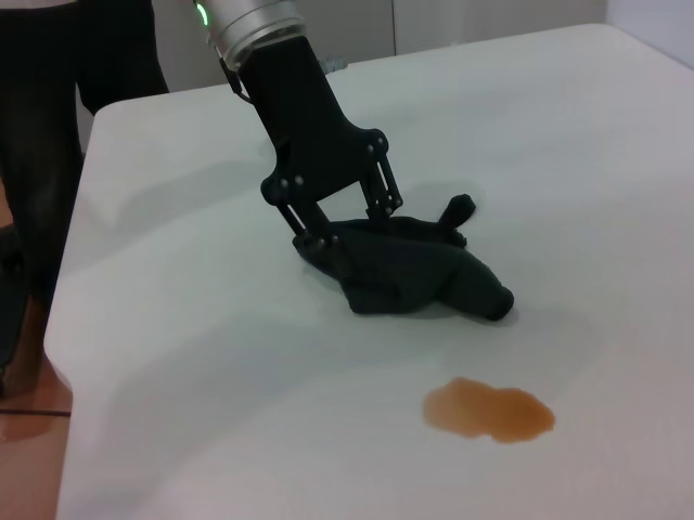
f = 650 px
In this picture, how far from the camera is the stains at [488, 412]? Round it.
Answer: 34 centimeters
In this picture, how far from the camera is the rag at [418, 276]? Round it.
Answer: 38 centimeters
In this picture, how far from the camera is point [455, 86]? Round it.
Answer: 66 centimeters
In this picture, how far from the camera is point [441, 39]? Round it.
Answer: 152 centimeters
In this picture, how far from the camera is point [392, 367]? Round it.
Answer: 37 centimeters
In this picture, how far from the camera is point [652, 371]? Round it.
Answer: 35 centimeters
